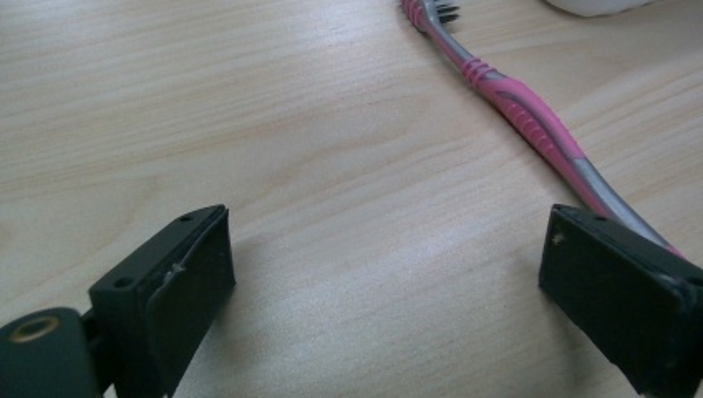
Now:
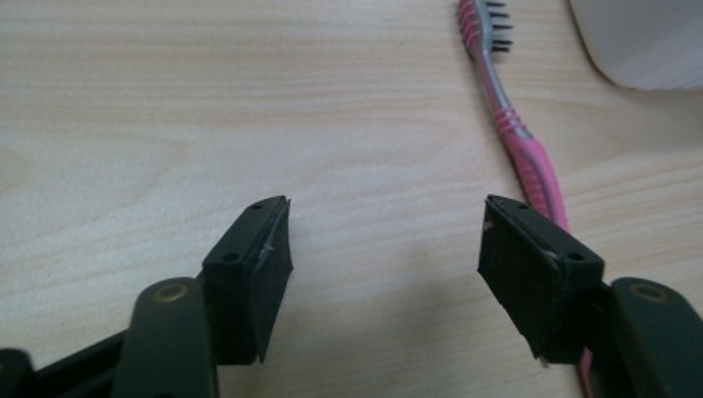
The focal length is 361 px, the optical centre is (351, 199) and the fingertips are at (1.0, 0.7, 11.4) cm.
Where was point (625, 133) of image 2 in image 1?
[615, 55]
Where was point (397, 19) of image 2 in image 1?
[342, 25]
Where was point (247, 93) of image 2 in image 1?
[212, 120]
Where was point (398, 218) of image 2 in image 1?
[389, 192]
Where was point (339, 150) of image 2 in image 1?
[310, 144]
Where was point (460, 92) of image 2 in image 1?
[421, 65]
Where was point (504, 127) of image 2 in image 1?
[474, 77]
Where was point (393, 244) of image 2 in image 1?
[389, 219]
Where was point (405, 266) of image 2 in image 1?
[406, 241]
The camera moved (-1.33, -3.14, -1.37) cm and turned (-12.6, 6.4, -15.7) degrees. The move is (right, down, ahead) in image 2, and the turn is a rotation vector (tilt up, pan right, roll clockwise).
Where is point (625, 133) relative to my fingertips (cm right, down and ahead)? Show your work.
Same point in image 1: (615, 55)
Lens distortion: small
Without the rotation = (615, 55) rotated by (12.6, -6.4, 15.7) degrees = (617, 47)
Parallax in y = 47 - 133 = -86 px
Pixels from centre = 47 - 199 = -152 px
Depth = (focal length * move down - pixels from centre * move ahead) / parallax = (361 * (-3.14) - (-152) * (-1.37)) / (-86) = (-1133.54 - 208.24) / (-86) = -1341.78 / (-86) = 15.6 cm
Right of the camera ≈ 12.0 cm
Down from the camera ≈ -2.9 cm
Offset = (right, down, depth) - fingertips = (12.0, -2.9, 15.6) - (1.0, 0.7, 11.4) = (11.0, -3.6, 4.2) cm
Between the fingers? no
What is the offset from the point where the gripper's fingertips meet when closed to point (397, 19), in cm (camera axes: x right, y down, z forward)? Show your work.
Same point in image 1: (342, 25)
Lens distortion: small
Without the rotation = (342, 25) rotated by (12.6, -6.4, 15.7) degrees = (364, -87)
Parallax in y = -87 - 19 = -106 px
Pixels from centre = -87 - 199 = -286 px
Depth = (focal length * move down - pixels from centre * move ahead) / parallax = (361 * (-3.14) - (-286) * (-1.37)) / (-106) = (-1133.54 - 391.82) / (-106) = -1525.36 / (-106) = 14.4 cm
Right of the camera = (x - centre x) * depth / focal length = (397 - 351) * 14.4 / 361 = 1.8 cm
Down from the camera = (y - centre y) * depth / focal length = (19 - 199) * 14.4 / 361 = -7.2 cm
Offset = (right, down, depth) - fingertips = (1.8, -7.2, 14.4) - (1.0, 0.7, 11.4) = (0.8, -7.9, 3.0) cm
Between the fingers? no
